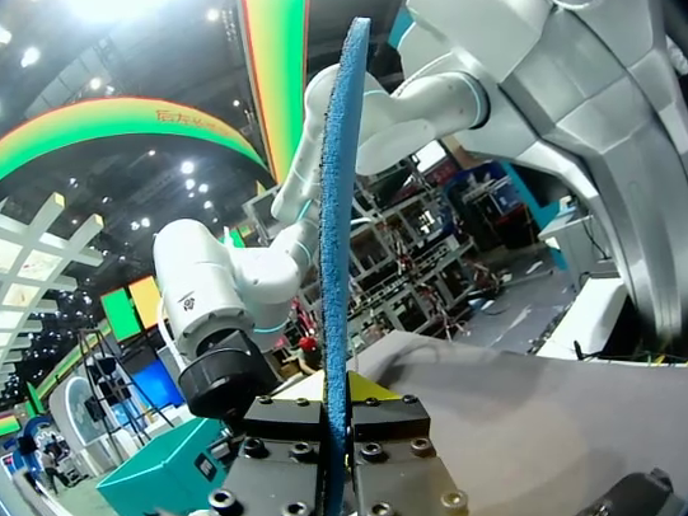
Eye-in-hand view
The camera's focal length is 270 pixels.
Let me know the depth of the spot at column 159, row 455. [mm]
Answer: 500
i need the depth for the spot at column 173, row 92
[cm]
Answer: 331.4
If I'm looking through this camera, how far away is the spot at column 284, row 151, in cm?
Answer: 577.1
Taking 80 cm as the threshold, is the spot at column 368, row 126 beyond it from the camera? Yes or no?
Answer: no
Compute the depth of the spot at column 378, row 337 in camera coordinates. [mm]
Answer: 2373
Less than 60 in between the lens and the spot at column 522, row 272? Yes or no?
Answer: no
